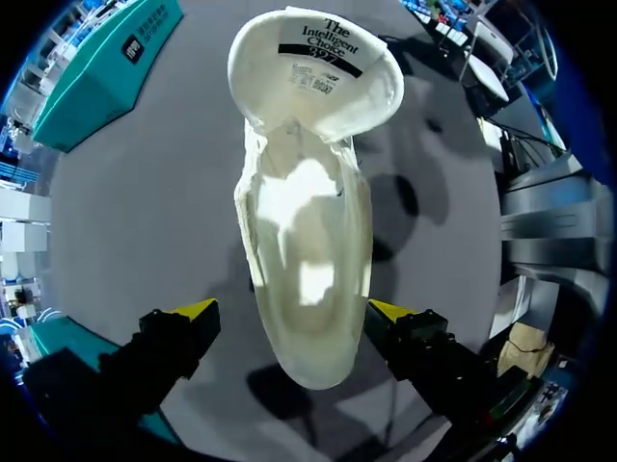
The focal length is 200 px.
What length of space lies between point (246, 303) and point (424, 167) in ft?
0.88

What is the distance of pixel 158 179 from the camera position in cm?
20.8

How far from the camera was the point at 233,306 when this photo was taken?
205 millimetres

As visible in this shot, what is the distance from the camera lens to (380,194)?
8.36 inches

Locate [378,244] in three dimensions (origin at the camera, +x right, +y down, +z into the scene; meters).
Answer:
(0.082, 0.016, 0.211)

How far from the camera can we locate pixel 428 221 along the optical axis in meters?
0.21

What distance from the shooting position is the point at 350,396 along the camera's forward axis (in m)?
0.20

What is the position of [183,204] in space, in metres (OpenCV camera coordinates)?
(-0.138, -0.030, 0.208)

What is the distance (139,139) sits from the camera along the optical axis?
0.21 metres

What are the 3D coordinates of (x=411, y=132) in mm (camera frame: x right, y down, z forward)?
(142, -128, 217)

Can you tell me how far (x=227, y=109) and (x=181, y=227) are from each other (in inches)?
6.17

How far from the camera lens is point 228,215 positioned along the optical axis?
209 millimetres

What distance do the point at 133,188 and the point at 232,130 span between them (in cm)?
16.3

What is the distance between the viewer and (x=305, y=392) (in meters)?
0.20

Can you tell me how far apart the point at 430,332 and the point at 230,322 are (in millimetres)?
205

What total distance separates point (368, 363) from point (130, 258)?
0.34 meters

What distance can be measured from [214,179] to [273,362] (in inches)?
8.77

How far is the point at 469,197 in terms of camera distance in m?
0.21
